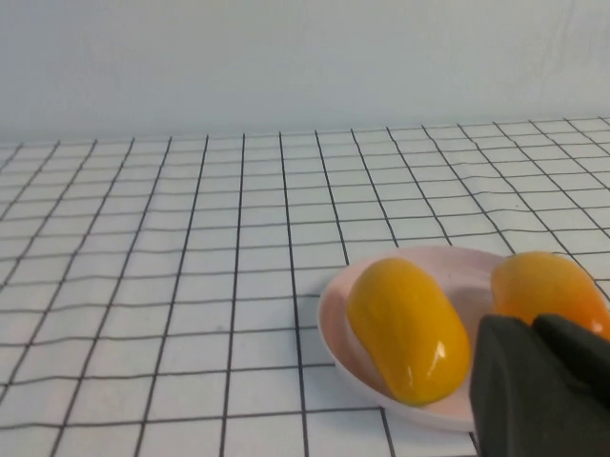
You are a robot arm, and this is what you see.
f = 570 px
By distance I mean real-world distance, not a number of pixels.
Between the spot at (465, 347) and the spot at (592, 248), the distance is 22 cm.
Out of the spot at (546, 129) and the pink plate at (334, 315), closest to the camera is the pink plate at (334, 315).
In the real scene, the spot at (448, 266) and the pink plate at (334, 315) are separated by 11 cm, point to point.
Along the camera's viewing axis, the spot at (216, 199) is 60 cm out.
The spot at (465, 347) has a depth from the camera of 34 cm.
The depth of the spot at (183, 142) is 75 cm.
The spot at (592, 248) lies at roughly 50 cm from the camera.
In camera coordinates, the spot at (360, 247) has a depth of 51 cm.
